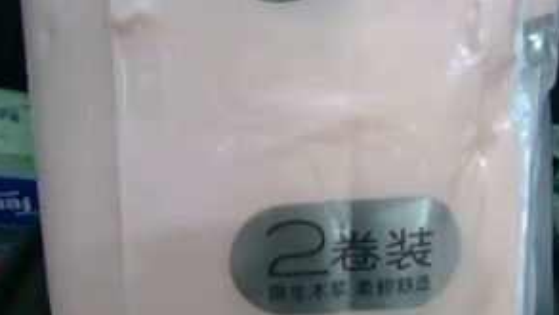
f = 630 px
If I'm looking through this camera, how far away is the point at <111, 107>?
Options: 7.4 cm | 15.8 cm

7.4 cm

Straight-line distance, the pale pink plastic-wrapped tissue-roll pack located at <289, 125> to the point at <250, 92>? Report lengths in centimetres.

0.6 cm

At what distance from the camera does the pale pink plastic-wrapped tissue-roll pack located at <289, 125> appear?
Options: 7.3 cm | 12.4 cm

7.3 cm

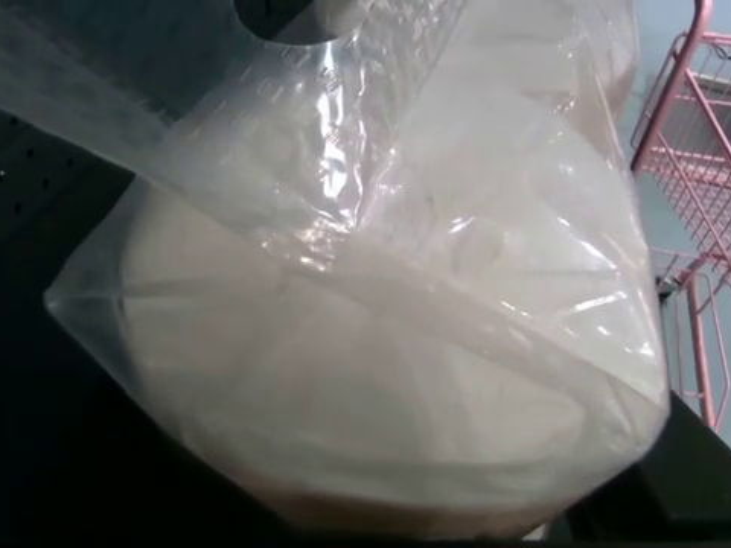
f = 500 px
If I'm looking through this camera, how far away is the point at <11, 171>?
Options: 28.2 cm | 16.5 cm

28.2 cm

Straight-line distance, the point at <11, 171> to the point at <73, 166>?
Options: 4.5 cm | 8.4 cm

4.5 cm

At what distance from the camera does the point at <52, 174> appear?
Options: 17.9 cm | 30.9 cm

30.9 cm

